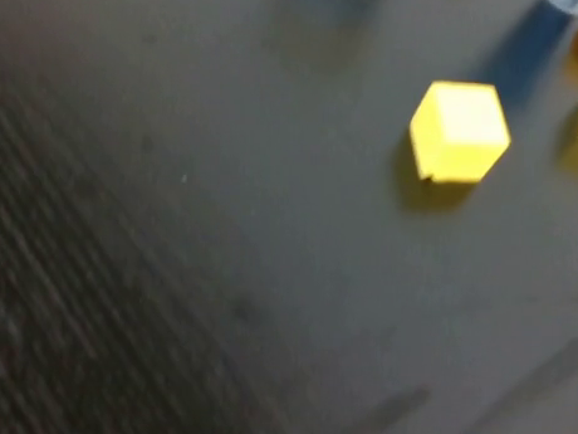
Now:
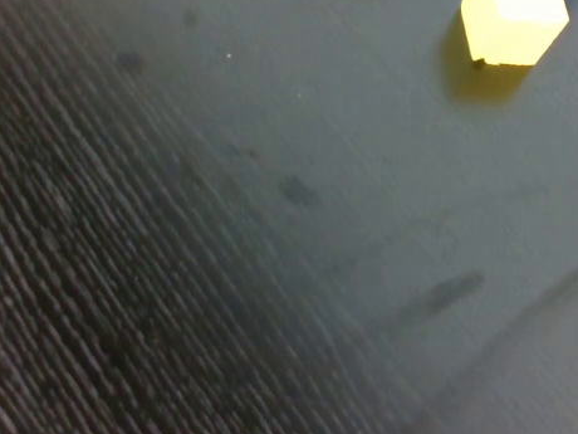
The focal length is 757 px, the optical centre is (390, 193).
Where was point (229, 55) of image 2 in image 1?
[184, 178]
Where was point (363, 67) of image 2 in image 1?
[315, 185]
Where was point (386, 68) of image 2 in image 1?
[337, 185]
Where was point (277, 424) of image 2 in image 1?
out of view
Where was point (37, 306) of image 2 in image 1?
out of view
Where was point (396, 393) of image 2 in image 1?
out of view
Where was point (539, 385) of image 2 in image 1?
out of view
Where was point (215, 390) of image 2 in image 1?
out of view
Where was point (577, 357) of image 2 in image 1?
out of view
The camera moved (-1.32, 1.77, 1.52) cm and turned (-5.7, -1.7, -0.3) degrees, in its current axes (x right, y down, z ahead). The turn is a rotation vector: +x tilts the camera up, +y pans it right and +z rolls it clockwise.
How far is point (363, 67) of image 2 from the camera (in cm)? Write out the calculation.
Match in image 1: (315, 185)
Lens distortion: small
With the camera's turn undone = (315, 185) rotated by (5.7, 1.7, 0.3) degrees = (337, 109)
Parallax in y = 109 - 67 = 42 px
Pixels from centre = 109 - 193 = -84 px
Depth = (focal length * move down - pixels from centre * move ahead) / parallax = (757 * 1.77 - (-84) * 1.52) / 42 = (1339.89 - (-127.68)) / 42 = 1467.57 / 42 = 34.9 cm
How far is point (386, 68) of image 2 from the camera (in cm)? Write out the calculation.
Match in image 1: (337, 185)
Lens distortion: small
With the camera's turn undone = (337, 185) rotated by (5.7, 1.7, 0.3) degrees = (360, 109)
Parallax in y = 109 - 68 = 41 px
Pixels from centre = 109 - 193 = -84 px
Depth = (focal length * move down - pixels from centre * move ahead) / parallax = (757 * 1.77 - (-84) * 1.52) / 41 = (1339.89 - (-127.68)) / 41 = 1467.57 / 41 = 35.8 cm
